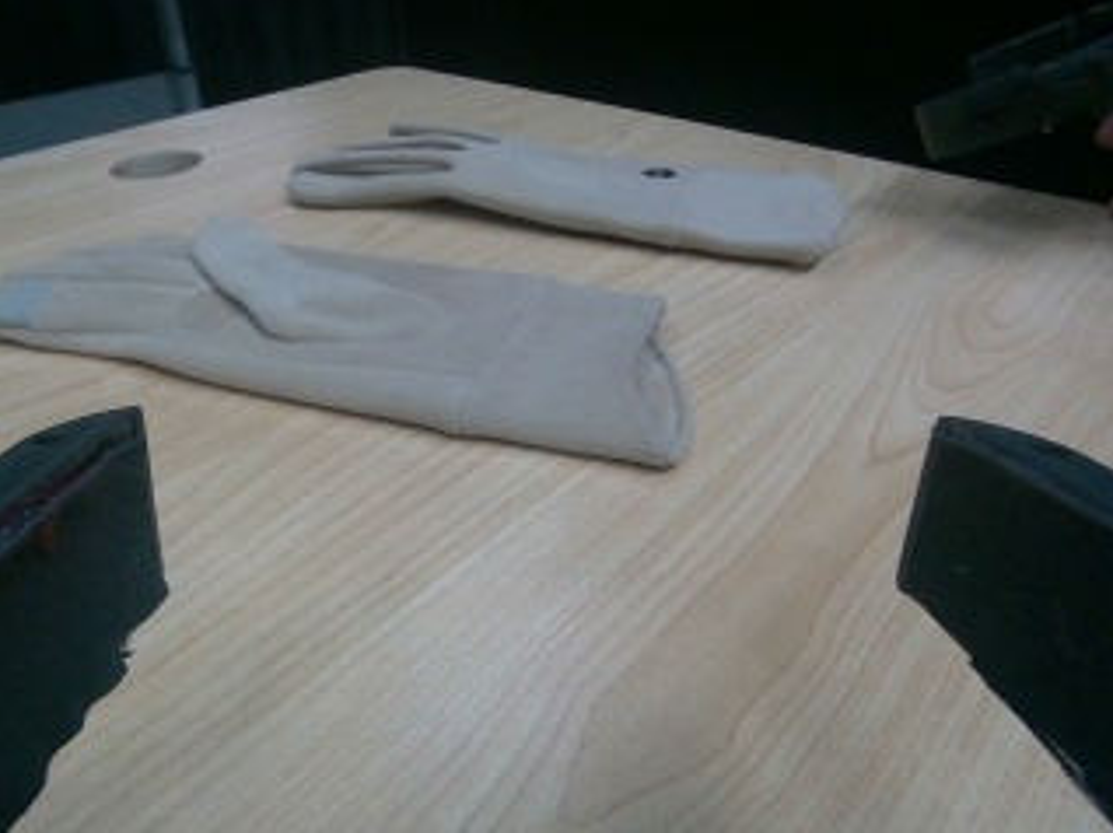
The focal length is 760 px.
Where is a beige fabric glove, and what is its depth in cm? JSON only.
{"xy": [712, 211], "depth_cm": 31.2}
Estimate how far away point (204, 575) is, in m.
0.175
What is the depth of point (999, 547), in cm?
7.6
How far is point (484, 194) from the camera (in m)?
0.329
